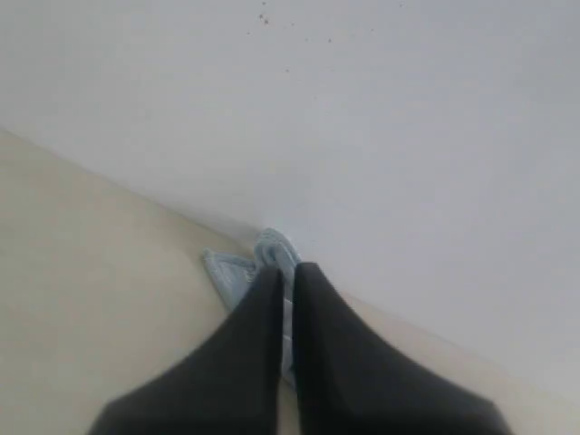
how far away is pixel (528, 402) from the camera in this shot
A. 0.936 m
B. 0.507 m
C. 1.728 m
A
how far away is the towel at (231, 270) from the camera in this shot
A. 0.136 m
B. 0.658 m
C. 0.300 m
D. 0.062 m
B
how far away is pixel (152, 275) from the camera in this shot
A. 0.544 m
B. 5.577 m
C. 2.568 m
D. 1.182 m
A
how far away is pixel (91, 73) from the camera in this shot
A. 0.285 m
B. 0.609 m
B
